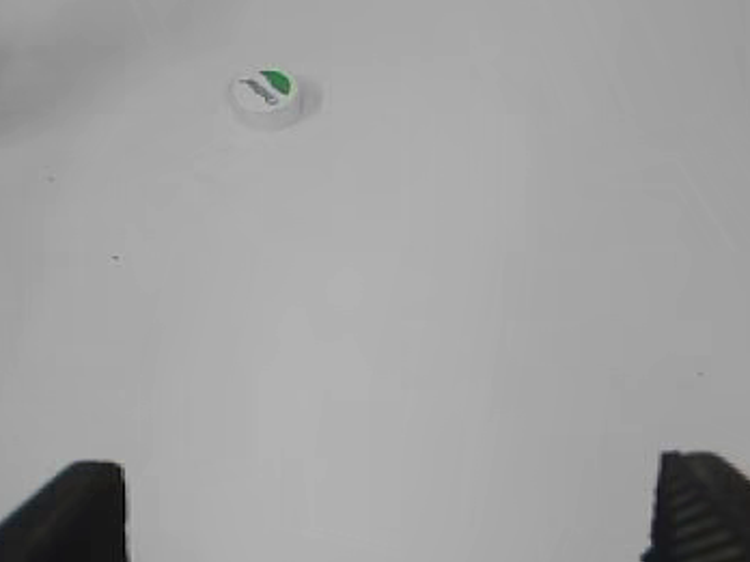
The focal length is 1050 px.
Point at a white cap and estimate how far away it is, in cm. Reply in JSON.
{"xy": [264, 95], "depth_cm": 49.7}
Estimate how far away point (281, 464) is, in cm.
38.9
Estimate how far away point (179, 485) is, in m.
0.383
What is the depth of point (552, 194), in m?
0.471
